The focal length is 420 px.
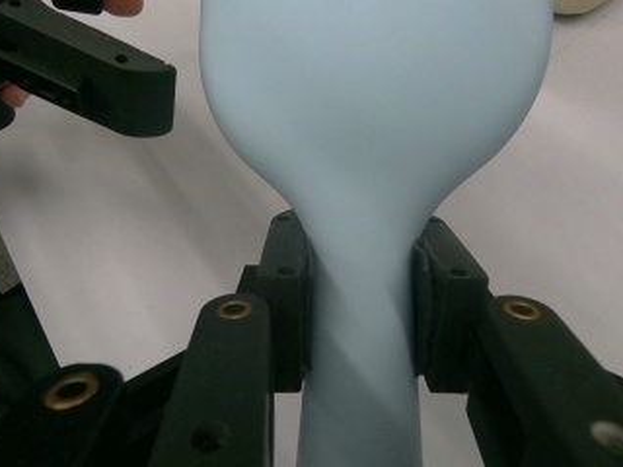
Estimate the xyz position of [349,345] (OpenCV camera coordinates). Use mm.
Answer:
(7, 21, 81)

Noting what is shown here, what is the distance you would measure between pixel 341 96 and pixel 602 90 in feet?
0.708

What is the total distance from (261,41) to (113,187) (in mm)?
190

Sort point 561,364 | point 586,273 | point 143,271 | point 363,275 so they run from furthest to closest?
point 143,271
point 586,273
point 363,275
point 561,364

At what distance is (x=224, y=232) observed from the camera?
0.209 metres

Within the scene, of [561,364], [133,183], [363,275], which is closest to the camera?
[561,364]

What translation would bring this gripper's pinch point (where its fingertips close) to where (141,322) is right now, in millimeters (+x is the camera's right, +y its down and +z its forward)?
(-88, 34, 80)

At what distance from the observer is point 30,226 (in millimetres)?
228

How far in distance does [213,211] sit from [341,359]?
0.489 feet

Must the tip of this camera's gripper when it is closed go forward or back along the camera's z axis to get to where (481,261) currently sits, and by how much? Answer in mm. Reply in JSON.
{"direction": "forward", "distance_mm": 70}

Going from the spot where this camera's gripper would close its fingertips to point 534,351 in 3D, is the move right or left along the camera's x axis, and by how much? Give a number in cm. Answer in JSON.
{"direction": "right", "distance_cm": 2.1}

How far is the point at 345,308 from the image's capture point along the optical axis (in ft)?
0.266

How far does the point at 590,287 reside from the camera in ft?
0.559

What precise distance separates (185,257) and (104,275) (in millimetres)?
41

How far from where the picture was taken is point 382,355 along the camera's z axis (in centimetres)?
8.0

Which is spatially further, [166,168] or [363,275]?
[166,168]

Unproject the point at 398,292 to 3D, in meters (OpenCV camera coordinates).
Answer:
(0.017, 0.012, 0.082)

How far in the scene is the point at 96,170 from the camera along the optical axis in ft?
0.790

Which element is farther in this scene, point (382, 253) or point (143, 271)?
point (143, 271)

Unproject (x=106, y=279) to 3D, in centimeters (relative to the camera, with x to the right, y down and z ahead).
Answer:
(-9.9, 2.2, 20.5)

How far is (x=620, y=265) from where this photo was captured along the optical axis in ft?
0.566

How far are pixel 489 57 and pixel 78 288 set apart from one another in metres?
0.204

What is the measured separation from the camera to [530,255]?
0.180m

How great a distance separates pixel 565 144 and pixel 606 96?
42mm

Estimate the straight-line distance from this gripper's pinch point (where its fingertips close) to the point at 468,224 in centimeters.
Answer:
10.1

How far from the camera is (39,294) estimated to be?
0.679 feet

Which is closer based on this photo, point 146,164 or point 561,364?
point 561,364
